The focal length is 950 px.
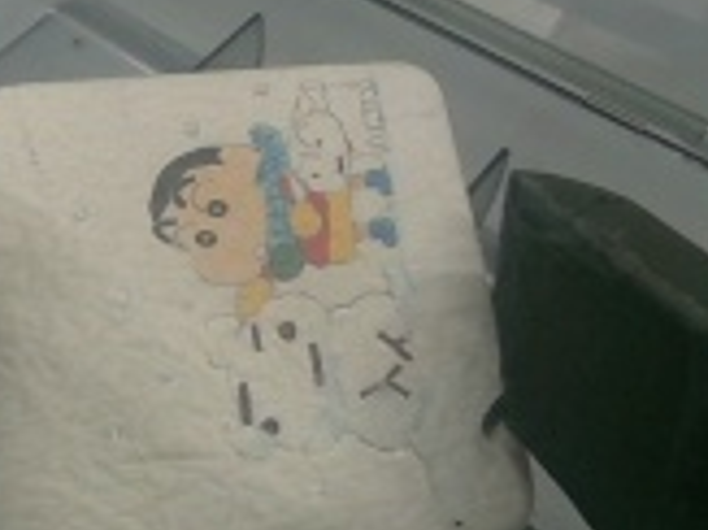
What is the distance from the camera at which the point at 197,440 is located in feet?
0.285

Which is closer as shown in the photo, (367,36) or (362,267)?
(362,267)

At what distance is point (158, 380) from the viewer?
0.088 metres

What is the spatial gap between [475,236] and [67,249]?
0.135ft

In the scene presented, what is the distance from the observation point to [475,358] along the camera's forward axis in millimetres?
95

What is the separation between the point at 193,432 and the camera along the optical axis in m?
0.087

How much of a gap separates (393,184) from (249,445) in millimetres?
30

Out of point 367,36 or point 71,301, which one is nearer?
point 71,301

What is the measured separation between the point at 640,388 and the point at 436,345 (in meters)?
0.021

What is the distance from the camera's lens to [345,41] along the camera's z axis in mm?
187

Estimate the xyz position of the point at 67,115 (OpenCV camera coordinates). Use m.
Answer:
(-0.030, -0.016, 0.094)

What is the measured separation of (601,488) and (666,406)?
0.037ft

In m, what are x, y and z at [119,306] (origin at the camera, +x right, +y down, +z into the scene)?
(-0.023, 0.004, 0.089)

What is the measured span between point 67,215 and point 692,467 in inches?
2.29

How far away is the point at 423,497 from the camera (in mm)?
90

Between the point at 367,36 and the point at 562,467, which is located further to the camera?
the point at 367,36

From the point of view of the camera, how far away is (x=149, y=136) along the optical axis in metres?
0.095

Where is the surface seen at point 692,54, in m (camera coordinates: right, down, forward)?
(0.075, -0.048, 0.234)

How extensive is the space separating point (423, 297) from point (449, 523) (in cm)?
2.1

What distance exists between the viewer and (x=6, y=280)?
0.291 ft

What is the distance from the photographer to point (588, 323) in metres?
0.085
